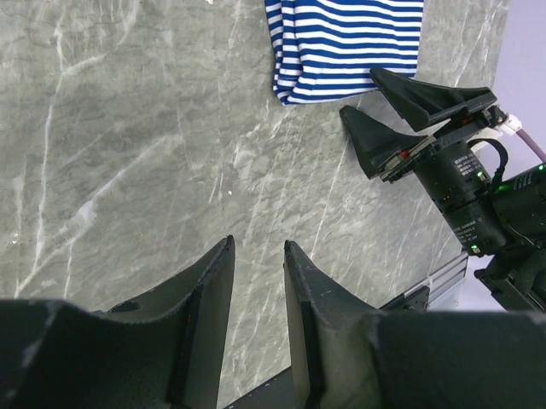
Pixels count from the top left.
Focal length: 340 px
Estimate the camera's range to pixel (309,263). ~11.2 centimeters.
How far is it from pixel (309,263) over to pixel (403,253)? ~50.2 centimeters.
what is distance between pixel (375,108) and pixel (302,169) ~13.8 centimeters.
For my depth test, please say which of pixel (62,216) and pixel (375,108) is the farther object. Pixel (375,108).
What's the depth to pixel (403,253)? ~56.4 centimeters.
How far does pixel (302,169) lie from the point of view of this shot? ~36.3 centimeters.
